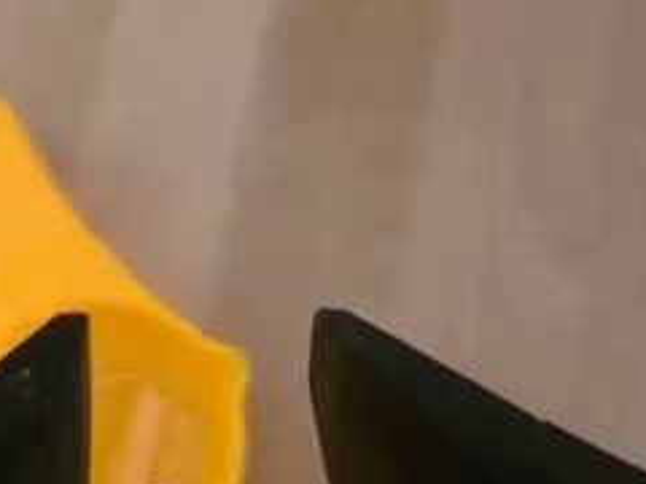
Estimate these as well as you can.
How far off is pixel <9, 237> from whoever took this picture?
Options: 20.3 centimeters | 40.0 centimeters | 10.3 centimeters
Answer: 20.3 centimeters
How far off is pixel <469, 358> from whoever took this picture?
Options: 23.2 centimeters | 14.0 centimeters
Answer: 23.2 centimeters
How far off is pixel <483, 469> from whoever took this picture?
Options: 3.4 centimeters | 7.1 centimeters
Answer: 7.1 centimeters
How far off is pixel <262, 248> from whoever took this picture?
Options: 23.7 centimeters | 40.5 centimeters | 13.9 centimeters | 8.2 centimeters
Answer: 23.7 centimeters
